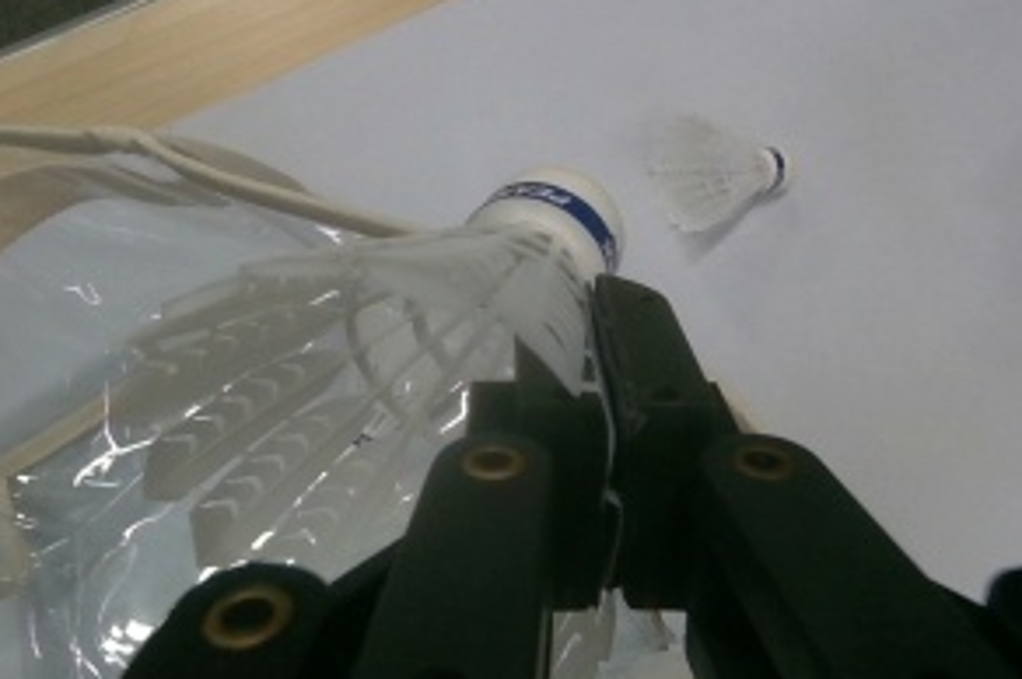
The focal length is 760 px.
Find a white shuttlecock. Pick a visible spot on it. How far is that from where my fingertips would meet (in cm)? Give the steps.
Where the fingertips would meet: at (577, 344), depth ~ 11.4 cm
White shuttlecock: at (715, 169), depth ~ 45.4 cm
Forward = object depth - fingertip depth = 45.4 - 11.4 = 34.0 cm
Right of the fingertips ~ 11.2 cm
Down from the fingertips ~ -8.2 cm
Straight-line distance = sqrt(forward**2 + right**2 + down**2) = sqrt(34.0**2 + 11.2**2 + (-8.2)**2) = 36.7 cm
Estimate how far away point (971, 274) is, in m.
0.454
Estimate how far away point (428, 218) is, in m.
0.414
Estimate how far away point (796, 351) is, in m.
0.416
